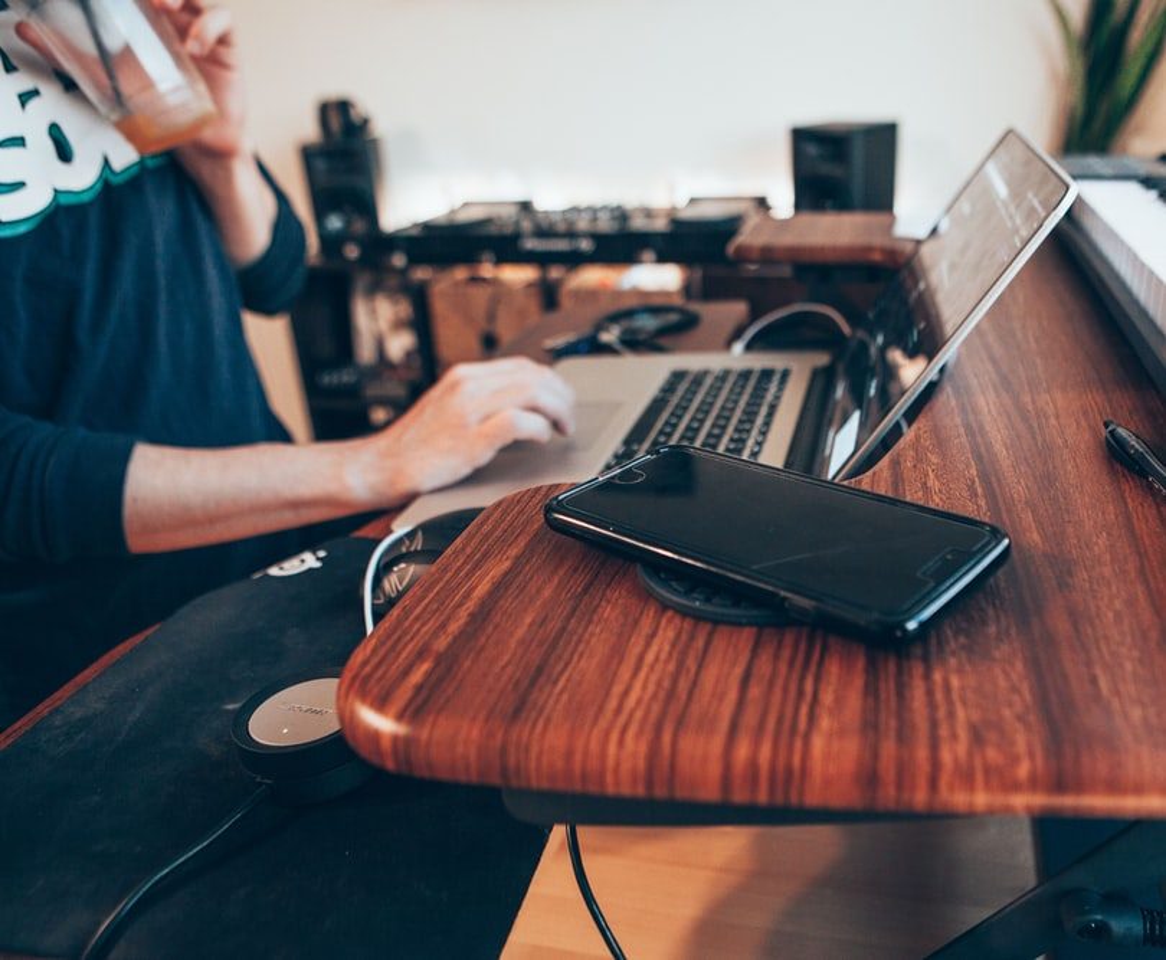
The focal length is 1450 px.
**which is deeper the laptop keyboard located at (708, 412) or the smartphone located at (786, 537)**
laptop keyboard

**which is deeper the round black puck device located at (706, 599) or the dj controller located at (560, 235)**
dj controller

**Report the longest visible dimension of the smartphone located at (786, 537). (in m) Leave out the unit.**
0.14

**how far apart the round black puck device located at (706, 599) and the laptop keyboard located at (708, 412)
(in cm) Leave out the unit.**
31

